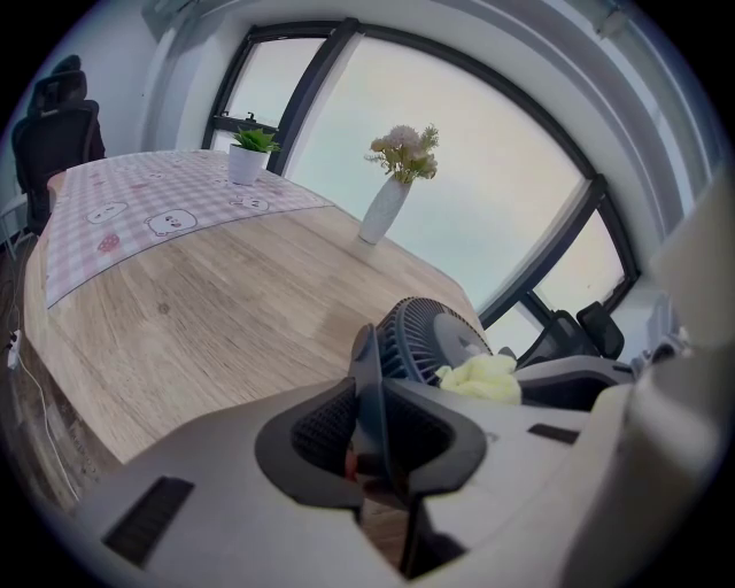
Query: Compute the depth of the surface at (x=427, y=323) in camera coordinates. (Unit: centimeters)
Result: 13.7 centimeters
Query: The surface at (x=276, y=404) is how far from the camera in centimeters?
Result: 6.3 centimeters
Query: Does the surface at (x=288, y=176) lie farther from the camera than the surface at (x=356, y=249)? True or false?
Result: True
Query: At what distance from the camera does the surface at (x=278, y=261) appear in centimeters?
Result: 23.4 centimeters
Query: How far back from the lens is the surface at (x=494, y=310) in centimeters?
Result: 98.4 centimeters
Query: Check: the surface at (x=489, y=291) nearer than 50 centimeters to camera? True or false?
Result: False
